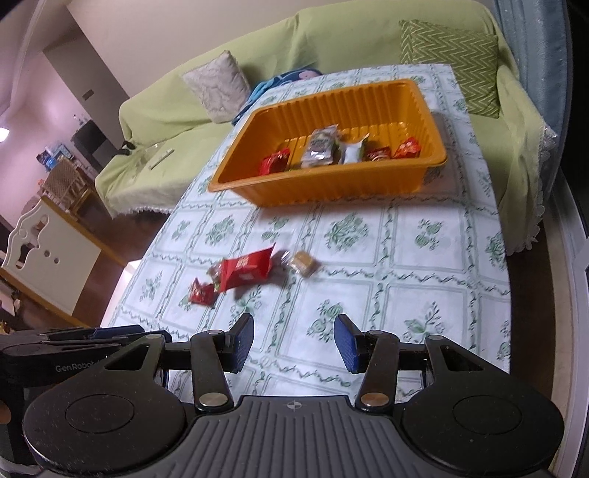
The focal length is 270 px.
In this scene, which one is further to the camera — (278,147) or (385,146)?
(278,147)

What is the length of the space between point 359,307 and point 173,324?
0.721 ft

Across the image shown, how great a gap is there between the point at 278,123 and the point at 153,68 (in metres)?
2.065

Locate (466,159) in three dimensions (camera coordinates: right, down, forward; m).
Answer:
(0.228, -0.109, 0.305)

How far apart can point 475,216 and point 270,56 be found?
4.558ft

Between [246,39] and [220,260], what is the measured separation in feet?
4.786

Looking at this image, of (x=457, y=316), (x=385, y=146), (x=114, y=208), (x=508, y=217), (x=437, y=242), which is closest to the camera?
(x=457, y=316)

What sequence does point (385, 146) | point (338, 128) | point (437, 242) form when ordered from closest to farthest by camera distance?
point (437, 242) < point (385, 146) < point (338, 128)

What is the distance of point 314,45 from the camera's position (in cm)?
108.7

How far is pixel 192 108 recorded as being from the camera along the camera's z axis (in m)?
1.696

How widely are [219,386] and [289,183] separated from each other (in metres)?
0.267

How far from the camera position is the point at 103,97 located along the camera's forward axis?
2541 millimetres

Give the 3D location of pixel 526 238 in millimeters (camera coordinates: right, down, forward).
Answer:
(897, -19, 787)

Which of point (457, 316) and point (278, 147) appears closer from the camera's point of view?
point (457, 316)

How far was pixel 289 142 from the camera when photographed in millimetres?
450

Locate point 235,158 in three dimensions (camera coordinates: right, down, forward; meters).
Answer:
(-0.082, -0.113, 0.369)

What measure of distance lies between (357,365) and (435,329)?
0.146 meters

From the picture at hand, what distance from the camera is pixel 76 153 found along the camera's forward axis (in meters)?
2.972

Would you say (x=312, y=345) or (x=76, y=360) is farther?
(x=312, y=345)

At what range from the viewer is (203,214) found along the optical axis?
1.359 ft

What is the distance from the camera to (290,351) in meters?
0.232

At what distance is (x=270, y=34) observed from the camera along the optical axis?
113.6cm

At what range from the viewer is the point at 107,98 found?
2574 mm
